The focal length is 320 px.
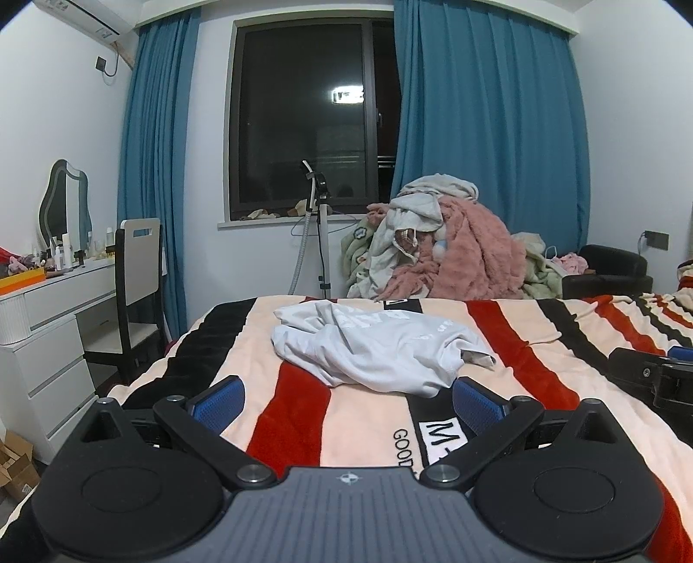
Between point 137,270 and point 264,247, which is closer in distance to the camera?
point 137,270

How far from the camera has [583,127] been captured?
1.635 metres

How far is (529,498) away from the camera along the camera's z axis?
0.049m

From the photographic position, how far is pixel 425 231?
4.481 ft

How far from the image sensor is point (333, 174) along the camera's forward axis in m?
2.027

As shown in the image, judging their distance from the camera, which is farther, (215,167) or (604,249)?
(215,167)

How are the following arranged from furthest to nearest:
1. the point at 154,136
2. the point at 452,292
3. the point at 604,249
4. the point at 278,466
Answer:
the point at 154,136, the point at 604,249, the point at 452,292, the point at 278,466

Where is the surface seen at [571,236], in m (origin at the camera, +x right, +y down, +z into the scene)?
(1.572, -0.465, 1.886)

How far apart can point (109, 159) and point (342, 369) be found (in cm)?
245.0

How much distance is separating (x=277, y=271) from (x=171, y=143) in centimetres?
127.9

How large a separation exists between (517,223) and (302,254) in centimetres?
136.0

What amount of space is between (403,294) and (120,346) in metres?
1.370

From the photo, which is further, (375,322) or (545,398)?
(375,322)

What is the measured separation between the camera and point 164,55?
163.6 centimetres

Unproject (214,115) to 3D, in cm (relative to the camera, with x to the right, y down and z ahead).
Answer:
(-98.3, -134.4, 191.4)

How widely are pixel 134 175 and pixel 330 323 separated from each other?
2249 mm

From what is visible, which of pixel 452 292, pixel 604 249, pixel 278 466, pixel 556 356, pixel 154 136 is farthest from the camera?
pixel 154 136

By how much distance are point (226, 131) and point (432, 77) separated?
1430 millimetres

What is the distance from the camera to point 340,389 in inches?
17.96

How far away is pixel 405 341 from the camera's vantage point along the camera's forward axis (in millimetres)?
564

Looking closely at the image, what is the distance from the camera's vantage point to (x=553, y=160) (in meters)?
1.727

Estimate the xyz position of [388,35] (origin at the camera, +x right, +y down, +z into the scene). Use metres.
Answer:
(0.273, -1.896, 1.723)

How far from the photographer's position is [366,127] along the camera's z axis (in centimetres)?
193.0
